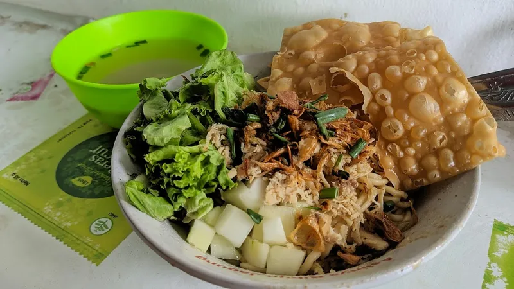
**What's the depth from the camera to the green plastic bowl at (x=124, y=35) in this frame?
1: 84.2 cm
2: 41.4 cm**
2

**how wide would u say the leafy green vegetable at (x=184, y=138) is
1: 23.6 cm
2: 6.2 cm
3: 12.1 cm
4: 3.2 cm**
2

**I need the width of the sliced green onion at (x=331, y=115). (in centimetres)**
0.6 cm

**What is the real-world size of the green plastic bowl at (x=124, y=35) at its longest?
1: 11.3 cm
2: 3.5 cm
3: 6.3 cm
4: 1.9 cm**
1

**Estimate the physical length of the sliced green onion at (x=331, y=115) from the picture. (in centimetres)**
1.7 cm

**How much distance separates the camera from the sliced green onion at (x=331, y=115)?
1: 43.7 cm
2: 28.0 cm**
2

